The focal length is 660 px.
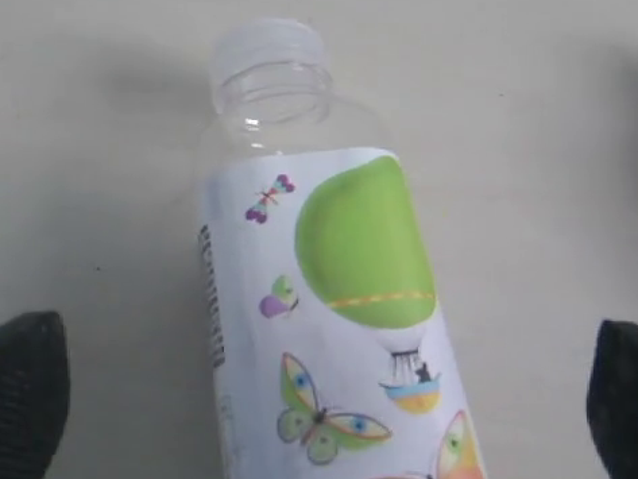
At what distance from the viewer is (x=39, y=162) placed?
23.1 cm

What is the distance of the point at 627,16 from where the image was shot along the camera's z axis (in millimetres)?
295

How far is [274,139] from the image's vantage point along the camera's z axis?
0.180 m

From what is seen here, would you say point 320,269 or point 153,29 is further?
point 153,29

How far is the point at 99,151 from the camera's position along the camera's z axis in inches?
9.26

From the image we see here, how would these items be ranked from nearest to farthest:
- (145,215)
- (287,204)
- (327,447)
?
1. (327,447)
2. (287,204)
3. (145,215)

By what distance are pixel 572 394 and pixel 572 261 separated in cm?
4.8

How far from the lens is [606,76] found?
280 millimetres

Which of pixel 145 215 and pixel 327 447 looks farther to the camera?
pixel 145 215

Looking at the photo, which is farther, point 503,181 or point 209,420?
point 503,181

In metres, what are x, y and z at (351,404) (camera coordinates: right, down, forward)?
(0.007, 0.037, 0.153)

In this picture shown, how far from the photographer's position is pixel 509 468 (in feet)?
0.705

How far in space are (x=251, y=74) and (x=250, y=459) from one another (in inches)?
4.34

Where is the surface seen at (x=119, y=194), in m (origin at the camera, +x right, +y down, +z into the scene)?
(-0.069, -0.015, 0.230)

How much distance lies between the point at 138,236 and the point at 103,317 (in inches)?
1.13

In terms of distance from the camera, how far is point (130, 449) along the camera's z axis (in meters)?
0.202

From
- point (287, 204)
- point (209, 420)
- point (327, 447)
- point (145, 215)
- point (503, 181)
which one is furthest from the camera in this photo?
point (503, 181)

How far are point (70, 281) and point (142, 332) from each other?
29 mm

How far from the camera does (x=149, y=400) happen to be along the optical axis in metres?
0.208

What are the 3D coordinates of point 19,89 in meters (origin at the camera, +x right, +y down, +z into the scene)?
(-0.108, -0.054, 0.240)

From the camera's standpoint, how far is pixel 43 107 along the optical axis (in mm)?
239

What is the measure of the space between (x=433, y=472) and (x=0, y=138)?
18.0 centimetres

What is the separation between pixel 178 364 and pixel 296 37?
110 mm
